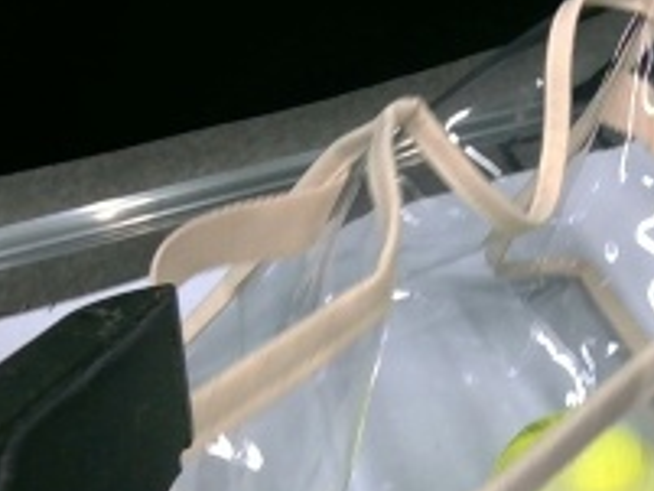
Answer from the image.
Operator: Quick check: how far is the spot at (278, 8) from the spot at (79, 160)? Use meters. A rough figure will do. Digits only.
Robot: 0.5
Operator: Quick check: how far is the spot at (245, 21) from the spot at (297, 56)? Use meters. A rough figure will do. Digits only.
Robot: 0.1
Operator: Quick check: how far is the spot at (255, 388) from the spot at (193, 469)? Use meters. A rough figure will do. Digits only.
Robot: 0.2
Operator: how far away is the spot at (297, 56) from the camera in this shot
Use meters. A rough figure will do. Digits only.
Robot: 1.3
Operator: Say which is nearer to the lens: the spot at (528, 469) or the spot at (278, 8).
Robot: spot at (528, 469)
